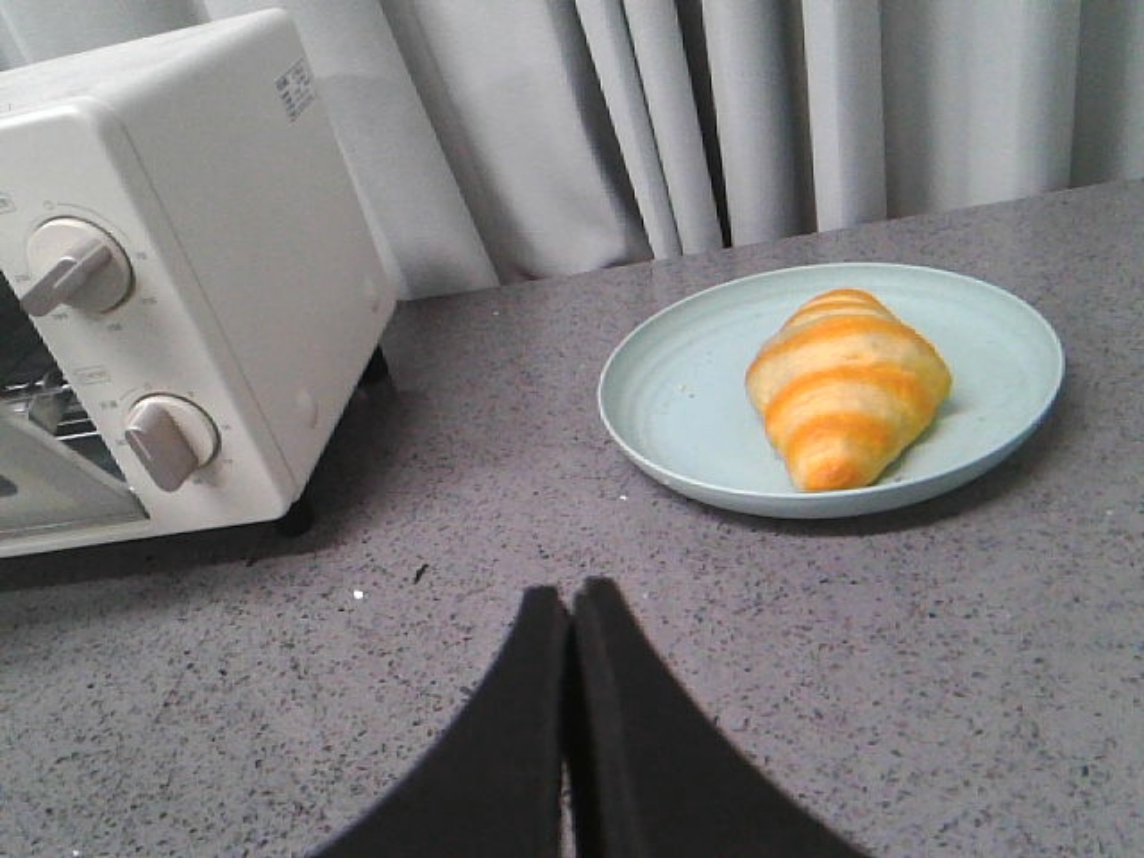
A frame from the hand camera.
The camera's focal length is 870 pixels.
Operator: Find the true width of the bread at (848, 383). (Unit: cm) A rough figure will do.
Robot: about 7 centimetres
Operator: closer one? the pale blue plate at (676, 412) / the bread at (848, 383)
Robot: the bread
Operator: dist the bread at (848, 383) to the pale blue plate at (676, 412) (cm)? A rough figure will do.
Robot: about 10 centimetres
